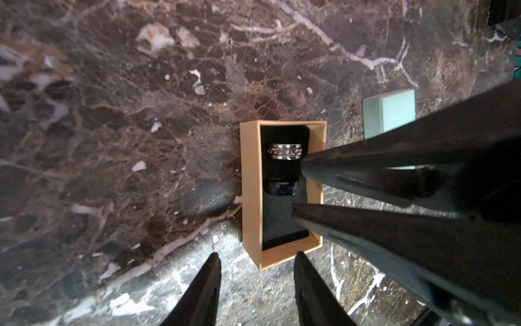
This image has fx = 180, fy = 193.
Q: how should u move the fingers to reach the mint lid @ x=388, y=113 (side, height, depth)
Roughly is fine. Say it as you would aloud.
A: Eleven centimetres right, then five centimetres up, then nine centimetres forward
